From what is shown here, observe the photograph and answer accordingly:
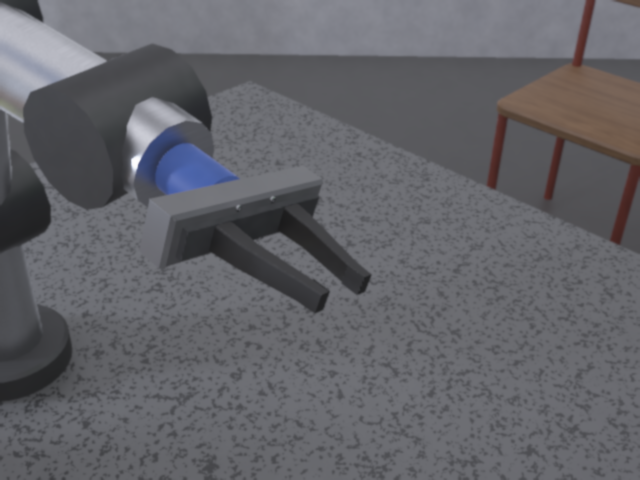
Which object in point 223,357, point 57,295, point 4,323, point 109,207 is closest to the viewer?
point 4,323

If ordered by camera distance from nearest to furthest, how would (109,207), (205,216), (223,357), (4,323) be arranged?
(205,216), (4,323), (223,357), (109,207)

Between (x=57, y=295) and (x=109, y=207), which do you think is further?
(x=109, y=207)

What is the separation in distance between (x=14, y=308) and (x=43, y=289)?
18.6 cm

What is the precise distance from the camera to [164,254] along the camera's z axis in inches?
20.40

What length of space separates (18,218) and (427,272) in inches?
20.40

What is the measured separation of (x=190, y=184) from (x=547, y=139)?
2591 millimetres

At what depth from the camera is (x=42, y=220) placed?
2.627 ft

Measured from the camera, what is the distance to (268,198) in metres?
0.57

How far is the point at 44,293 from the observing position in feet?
3.28

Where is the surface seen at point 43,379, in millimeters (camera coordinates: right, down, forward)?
(-295, 149, 856)

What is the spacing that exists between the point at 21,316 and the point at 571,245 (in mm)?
718

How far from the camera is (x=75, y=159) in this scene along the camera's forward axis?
1.977 feet

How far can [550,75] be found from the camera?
2.29 metres

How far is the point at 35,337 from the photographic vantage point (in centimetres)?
86.6

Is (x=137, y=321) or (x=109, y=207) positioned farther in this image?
(x=109, y=207)

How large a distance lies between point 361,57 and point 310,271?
105.24 inches

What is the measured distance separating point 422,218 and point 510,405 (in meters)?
0.37

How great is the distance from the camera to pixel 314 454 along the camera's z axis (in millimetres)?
801

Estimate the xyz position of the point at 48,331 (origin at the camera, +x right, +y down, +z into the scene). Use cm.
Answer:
(-30.1, 10.2, 89.0)

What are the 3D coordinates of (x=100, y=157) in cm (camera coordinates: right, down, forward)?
(-15.9, -6.0, 58.2)

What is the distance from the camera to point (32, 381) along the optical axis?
847 mm
